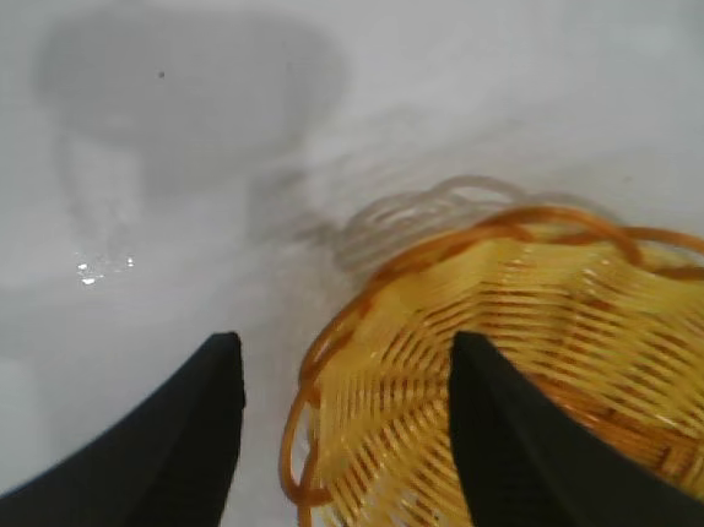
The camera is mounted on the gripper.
the surface at (274, 101) distance to camera:
181 millimeters
the surface at (14, 42) camera depth:
173 millimeters
estimated 3D distance, the surface at (14, 42) to the surface at (274, 101):
72 millimeters
viewer distance to the surface at (125, 327):
189 millimeters
the surface at (280, 108) distance from lens:
182 millimeters
est. distance the surface at (280, 108) to the surface at (508, 66):
68 millimeters
distance camera to the surface at (117, 322):
189 millimeters
